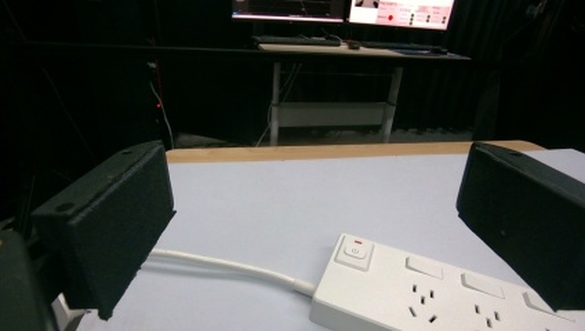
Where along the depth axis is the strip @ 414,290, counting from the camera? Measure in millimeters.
Approximately 238 mm.
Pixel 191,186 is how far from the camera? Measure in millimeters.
Somewhere near 399 mm.
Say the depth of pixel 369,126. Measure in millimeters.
The camera is 2022 mm from pixel 369,126.
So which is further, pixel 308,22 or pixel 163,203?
I'd go with pixel 308,22.
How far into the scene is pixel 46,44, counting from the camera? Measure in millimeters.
Its depth is about 967 mm.
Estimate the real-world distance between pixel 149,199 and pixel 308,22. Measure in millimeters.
Just about 1716 mm.
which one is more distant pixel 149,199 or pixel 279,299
Pixel 279,299 sits farther back.
